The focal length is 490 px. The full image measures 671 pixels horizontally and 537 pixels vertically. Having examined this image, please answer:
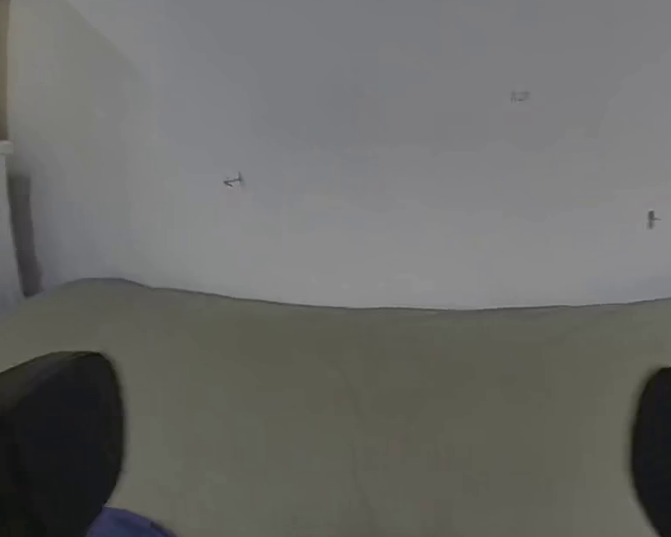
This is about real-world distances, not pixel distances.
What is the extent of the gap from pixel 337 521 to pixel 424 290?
0.680m

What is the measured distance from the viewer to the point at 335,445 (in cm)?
62.1

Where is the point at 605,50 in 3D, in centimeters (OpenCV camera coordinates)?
(60.0, -45.6, 89.1)

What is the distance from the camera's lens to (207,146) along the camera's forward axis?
108.3cm

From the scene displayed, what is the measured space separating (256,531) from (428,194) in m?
0.770

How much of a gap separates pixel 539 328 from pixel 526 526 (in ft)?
1.774

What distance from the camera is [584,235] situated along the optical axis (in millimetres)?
1025

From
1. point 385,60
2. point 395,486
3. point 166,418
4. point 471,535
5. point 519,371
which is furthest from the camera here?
point 385,60

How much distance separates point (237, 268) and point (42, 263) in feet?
1.990

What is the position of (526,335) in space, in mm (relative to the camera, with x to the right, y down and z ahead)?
(361, 143, 906)

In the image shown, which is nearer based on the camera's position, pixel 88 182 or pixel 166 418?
pixel 166 418

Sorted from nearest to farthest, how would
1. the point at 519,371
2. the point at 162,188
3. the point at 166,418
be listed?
the point at 166,418 → the point at 519,371 → the point at 162,188

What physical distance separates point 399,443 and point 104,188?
94.6 cm

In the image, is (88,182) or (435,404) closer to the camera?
(435,404)

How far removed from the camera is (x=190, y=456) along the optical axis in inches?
23.20

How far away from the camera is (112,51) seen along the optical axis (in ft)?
3.422

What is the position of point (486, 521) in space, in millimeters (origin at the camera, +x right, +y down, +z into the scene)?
(149, 279, 475)

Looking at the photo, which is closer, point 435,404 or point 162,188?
point 435,404

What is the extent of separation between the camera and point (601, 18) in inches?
34.20

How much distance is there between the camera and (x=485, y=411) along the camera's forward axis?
680 millimetres

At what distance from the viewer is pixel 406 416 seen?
68.4 cm

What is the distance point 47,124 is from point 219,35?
552 millimetres

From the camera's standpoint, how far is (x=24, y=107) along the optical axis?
1.127m
